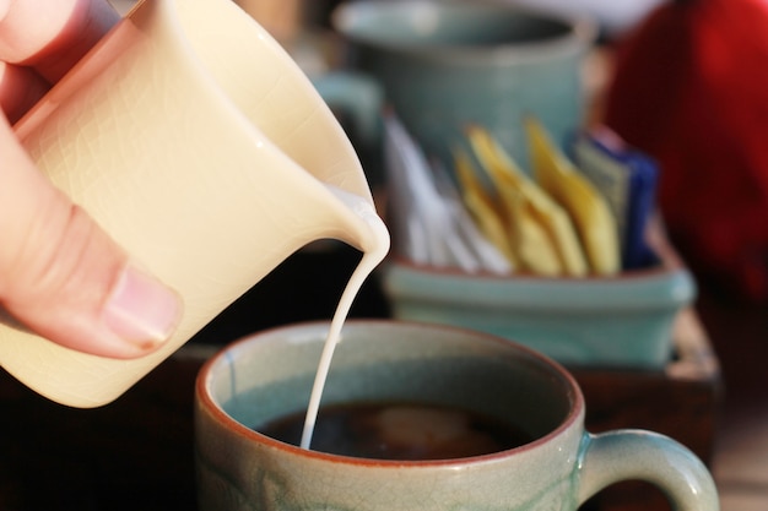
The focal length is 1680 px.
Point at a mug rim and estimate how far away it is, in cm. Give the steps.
Location: (372, 462)
Endpoints: (195, 396), (582, 403)
Span in pixels = √((582 − 195)² + (403 − 396)²) = 387 px
Physical span ≈ 8.6 cm
Distance = focal length × physical span ÷ span in pixels = 1680 × 8.6 ÷ 387 = 37.3 cm
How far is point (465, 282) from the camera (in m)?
0.49
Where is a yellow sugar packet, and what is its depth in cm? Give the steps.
Location: (576, 200)
Endpoints: (525, 119), (618, 270)
Span in pixels = √((618 − 525)² + (270 − 119)²) = 177 px
Physical span ≈ 5.5 cm
Distance = focal length × physical span ÷ span in pixels = 1680 × 5.5 ÷ 177 = 52.2 cm
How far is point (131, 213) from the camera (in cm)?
35.5
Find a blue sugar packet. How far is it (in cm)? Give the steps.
Location: (621, 188)
Endpoints: (598, 128), (652, 265)
Span in pixels = √((652 − 598)² + (265 − 128)²) = 147 px
Physical span ≈ 4.7 cm
Distance = focal length × physical span ÷ span in pixels = 1680 × 4.7 ÷ 147 = 53.7 cm
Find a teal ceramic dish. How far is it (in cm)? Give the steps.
Location: (552, 311)
Endpoints: (385, 292), (672, 321)
Span in pixels = √((672 − 385)² + (321 − 292)²) = 288 px
Physical span ≈ 8.5 cm
Distance = focal length × physical span ÷ span in pixels = 1680 × 8.5 ÷ 288 = 49.6 cm
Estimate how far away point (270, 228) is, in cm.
35.8
